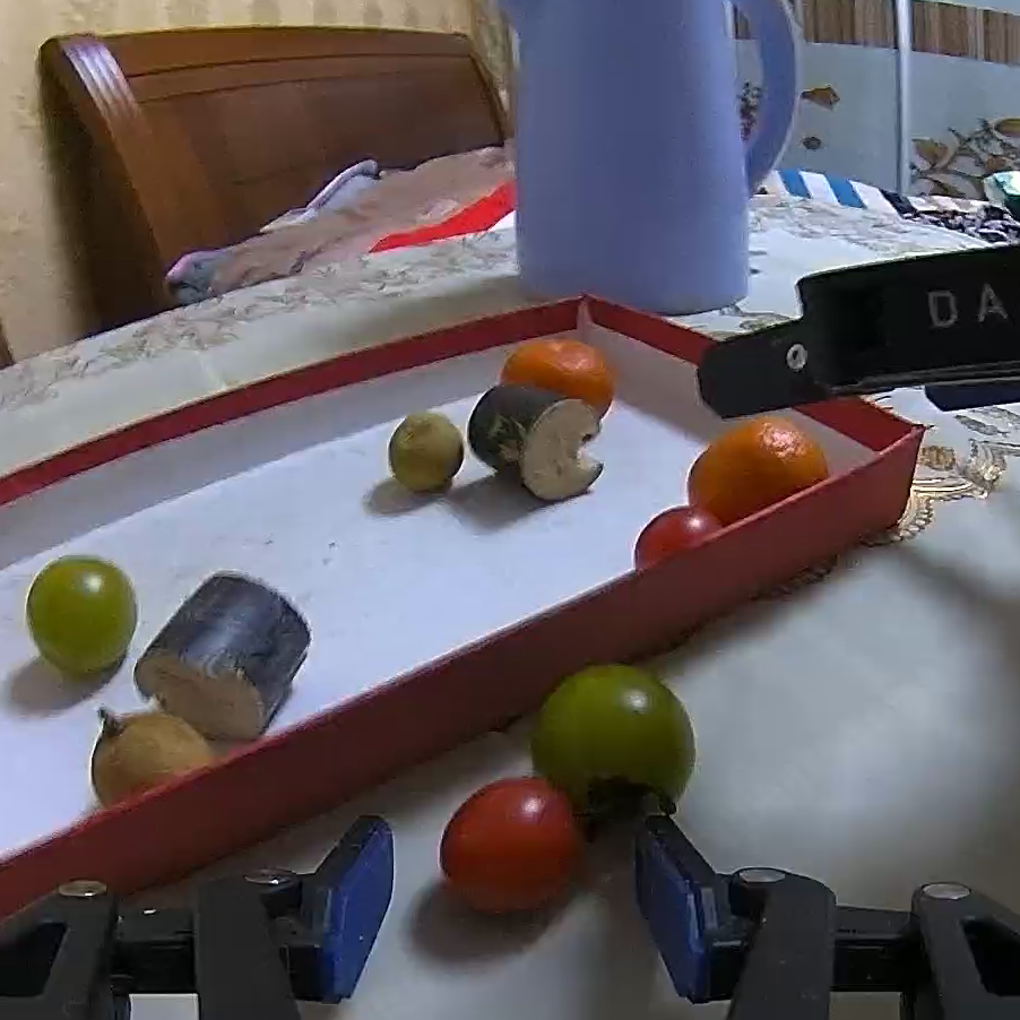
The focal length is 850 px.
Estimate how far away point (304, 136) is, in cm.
142.0
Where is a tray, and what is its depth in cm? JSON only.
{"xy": [450, 612], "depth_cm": 24.5}
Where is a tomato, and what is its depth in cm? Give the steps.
Pixel: (512, 841)
Edges: (443, 871), (577, 823)
Span in pixels = √((577 − 443)² + (871 − 823)²) = 142 px
Physical span ≈ 2.7 cm
Distance = focal length × physical span ÷ span in pixels = 850 × 2.7 ÷ 142 = 16.2 cm
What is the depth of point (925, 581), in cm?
24.2
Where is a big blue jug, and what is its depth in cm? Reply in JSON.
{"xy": [638, 173], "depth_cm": 43.1}
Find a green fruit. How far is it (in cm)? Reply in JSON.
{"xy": [79, 602], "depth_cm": 21.9}
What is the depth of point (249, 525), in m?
0.294
